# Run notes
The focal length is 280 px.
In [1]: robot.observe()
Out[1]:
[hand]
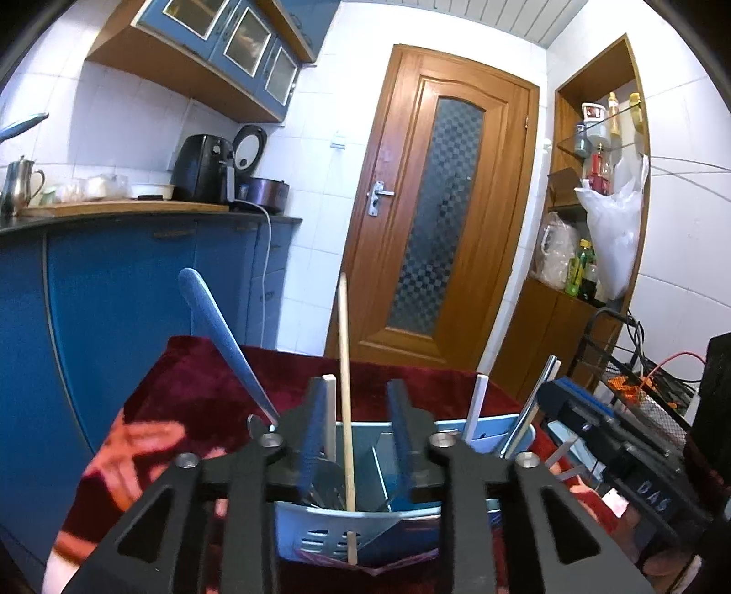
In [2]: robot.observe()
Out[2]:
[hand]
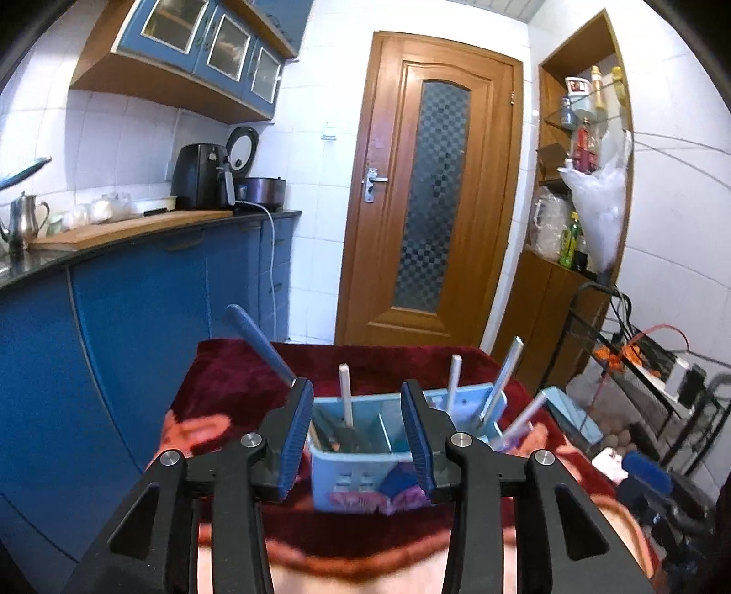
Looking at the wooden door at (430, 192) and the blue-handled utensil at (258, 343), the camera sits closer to the blue-handled utensil.
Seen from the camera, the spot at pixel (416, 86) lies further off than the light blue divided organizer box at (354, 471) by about thirty-five inches.
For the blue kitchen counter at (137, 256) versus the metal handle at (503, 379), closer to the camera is the metal handle.
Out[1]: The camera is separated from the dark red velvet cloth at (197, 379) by twelve inches.
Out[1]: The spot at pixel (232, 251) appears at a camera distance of thirty-five inches.
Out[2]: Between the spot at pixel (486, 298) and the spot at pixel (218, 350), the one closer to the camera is the spot at pixel (218, 350).
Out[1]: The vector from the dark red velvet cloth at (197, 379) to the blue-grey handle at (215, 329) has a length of nine inches.
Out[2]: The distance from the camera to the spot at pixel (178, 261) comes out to twenty-five inches.
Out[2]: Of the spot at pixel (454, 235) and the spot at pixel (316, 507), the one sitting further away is the spot at pixel (454, 235).
